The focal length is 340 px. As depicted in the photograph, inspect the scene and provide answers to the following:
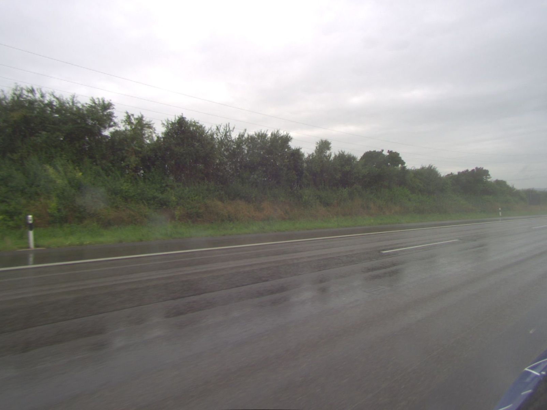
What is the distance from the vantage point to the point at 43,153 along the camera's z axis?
1661 centimetres

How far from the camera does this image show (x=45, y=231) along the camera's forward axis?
1301 centimetres

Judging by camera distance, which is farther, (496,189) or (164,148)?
(496,189)

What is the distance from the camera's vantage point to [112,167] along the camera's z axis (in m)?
19.8

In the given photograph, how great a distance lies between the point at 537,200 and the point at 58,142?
73948 millimetres

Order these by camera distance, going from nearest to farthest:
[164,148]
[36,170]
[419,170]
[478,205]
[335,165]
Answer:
[36,170] → [164,148] → [335,165] → [419,170] → [478,205]

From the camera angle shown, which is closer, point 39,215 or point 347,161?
point 39,215

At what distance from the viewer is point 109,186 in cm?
1676

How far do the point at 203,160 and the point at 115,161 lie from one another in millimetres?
5888

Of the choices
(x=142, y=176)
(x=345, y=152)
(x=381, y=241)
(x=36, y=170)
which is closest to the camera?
(x=381, y=241)

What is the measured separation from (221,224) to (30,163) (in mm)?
9630

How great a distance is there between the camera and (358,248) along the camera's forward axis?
36.1ft

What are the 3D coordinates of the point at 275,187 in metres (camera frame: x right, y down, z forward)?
(0.15, -1.38, 27.03)

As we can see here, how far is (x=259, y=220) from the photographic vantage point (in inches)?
832

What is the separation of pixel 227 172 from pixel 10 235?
1428 centimetres

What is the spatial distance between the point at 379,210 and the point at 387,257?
74.7 ft

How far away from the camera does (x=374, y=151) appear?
117ft

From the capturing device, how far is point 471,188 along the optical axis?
52.3 metres

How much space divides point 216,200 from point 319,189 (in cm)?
1099

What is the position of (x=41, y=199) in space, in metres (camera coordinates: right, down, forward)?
(-9.71, -0.24, 13.93)

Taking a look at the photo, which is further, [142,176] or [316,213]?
[316,213]

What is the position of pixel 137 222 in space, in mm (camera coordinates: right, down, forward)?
(-6569, 813, 16186)

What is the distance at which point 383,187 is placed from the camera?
34645 mm
